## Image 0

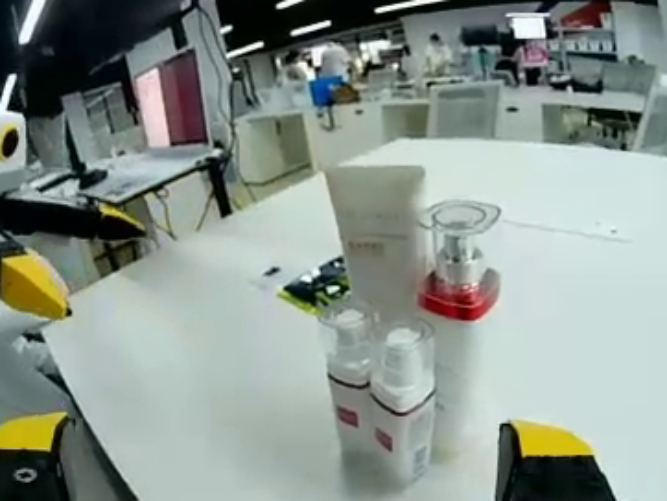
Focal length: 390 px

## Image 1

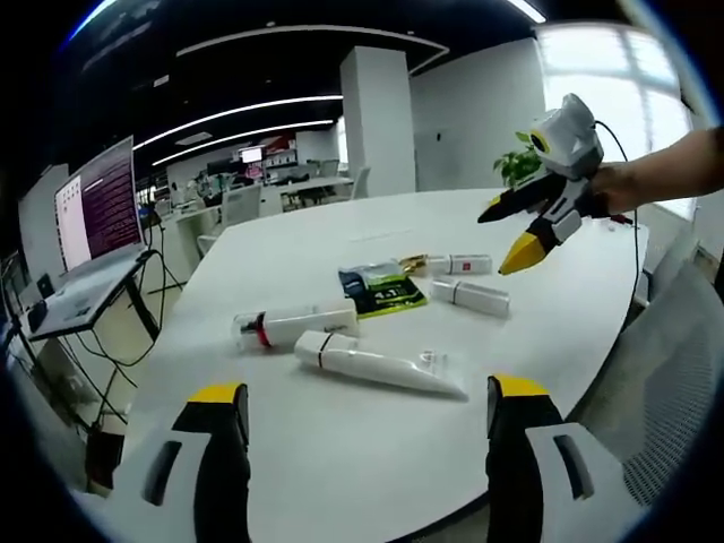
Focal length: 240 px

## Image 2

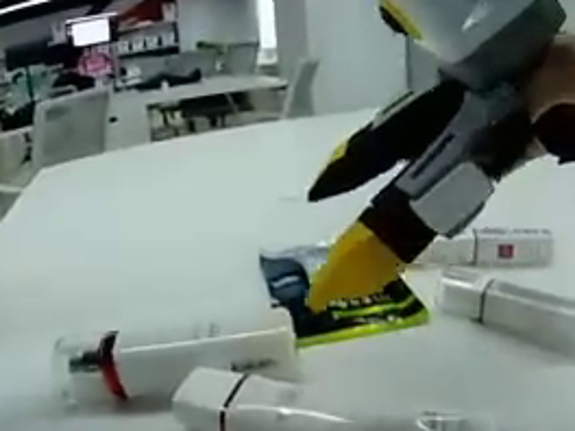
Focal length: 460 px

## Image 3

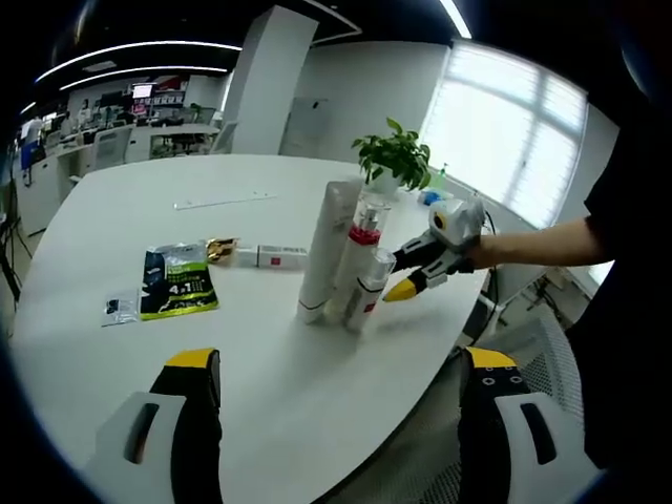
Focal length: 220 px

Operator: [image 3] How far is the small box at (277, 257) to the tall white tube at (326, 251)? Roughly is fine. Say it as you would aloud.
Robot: One hundred fifty-one millimetres.
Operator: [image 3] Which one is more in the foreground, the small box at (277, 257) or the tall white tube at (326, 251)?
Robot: The tall white tube.
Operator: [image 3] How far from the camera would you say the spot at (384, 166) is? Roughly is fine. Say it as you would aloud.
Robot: Nine hundred thirty-three millimetres.
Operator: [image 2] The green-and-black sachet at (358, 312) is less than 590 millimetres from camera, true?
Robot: Yes.
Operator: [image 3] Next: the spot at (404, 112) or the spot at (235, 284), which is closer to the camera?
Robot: The spot at (235, 284).
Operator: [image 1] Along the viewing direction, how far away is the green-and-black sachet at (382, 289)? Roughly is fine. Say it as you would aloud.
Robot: Three hundred ninety-two millimetres.
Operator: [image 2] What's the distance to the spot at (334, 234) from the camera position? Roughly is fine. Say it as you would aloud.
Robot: Five hundred nine millimetres.
